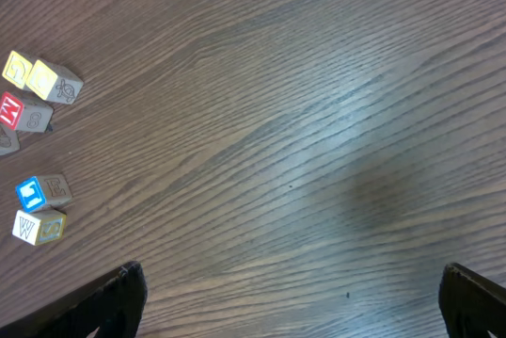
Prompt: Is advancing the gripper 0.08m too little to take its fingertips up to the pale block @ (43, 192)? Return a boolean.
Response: true

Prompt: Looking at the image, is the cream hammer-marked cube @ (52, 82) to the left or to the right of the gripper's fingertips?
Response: left

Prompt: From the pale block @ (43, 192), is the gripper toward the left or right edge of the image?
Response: right

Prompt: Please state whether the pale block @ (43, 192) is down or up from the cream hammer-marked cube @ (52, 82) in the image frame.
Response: down

